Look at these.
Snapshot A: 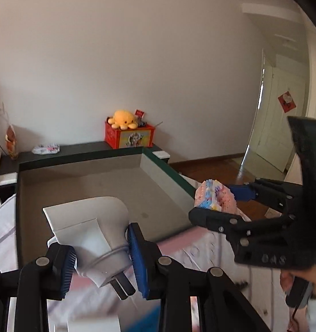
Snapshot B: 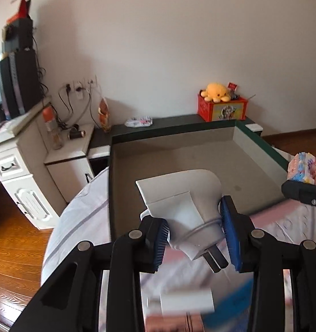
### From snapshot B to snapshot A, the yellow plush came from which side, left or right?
Right

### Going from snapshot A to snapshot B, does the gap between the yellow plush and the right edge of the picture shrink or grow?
Shrink

